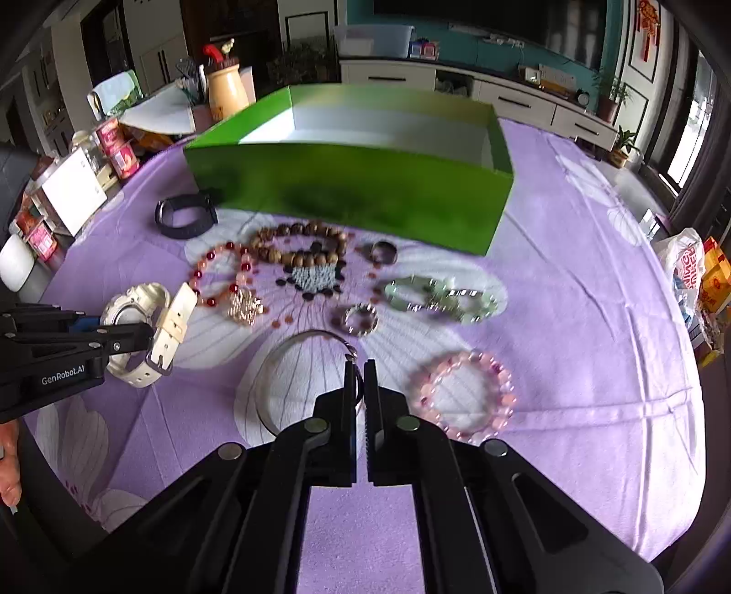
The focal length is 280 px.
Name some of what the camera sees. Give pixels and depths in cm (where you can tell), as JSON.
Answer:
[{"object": "small sparkly ring", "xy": [362, 320]}, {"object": "gold brooch", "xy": [245, 305], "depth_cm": 18.0}, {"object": "thin silver bangle", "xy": [283, 361]}, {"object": "green stone bracelet", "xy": [439, 297]}, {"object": "purple cloth", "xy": [593, 320], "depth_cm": 16.6}, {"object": "pink bead bracelet", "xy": [466, 394]}]

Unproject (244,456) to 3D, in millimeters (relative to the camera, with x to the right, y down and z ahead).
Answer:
(-32, 44, 63)

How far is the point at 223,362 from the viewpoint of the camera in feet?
0.519

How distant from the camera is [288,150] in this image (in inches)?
6.92

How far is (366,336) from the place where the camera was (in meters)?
0.168

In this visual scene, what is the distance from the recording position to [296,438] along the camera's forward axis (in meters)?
0.070

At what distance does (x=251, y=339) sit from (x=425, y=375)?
0.357 ft

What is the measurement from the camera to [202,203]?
244mm

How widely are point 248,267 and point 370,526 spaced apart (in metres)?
0.186

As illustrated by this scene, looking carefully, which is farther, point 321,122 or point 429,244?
point 321,122

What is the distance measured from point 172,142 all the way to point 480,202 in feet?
1.797

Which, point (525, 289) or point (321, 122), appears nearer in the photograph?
point (525, 289)

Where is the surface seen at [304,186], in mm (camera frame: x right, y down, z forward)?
(-43, -85, 200)

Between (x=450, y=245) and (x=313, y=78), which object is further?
(x=313, y=78)

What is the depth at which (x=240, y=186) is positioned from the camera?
0.218 m

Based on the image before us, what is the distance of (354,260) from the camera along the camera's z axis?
0.203 metres

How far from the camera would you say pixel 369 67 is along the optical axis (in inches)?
51.68

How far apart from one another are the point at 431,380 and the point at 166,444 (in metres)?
0.165
